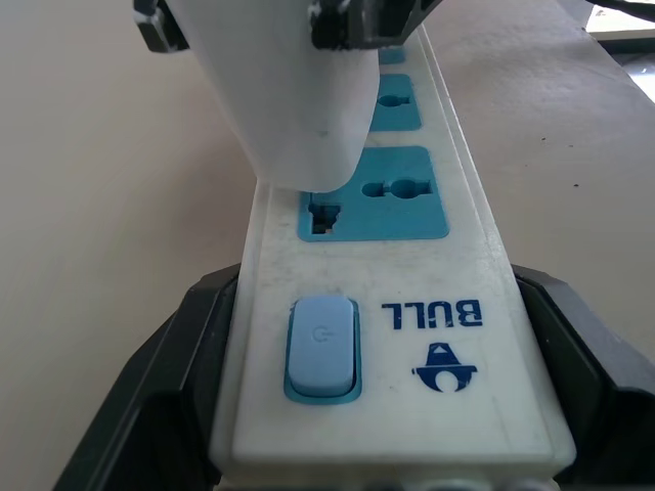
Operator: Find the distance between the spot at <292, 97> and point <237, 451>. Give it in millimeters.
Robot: 57 mm
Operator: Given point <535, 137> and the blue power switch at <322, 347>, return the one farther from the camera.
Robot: Point <535, 137> lies farther out.
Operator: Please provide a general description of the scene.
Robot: A power strip with sockets and a power switch lies on a pale, plain surface between dark gripper parts. A smooth, tapered white object extends down from the top of the view and partly covers the strip.
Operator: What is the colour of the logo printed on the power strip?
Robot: The logo is dark blue.
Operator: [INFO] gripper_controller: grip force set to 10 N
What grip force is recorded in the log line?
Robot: 10 N
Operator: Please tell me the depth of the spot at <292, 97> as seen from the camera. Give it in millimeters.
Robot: The depth is 66 mm.
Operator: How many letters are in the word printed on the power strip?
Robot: There are four letters in the printed word.
